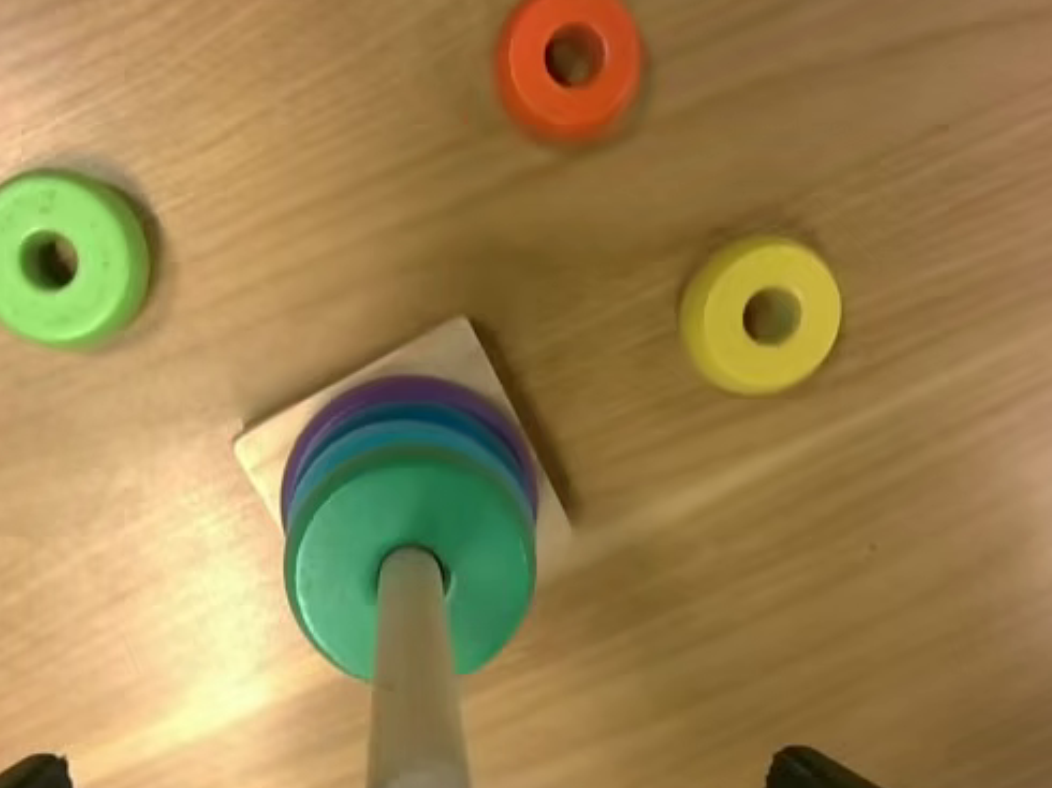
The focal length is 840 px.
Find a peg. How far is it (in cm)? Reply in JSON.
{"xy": [419, 707], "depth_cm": 12.1}
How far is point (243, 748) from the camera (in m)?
0.31
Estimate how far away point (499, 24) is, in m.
0.25
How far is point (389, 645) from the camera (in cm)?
14.5
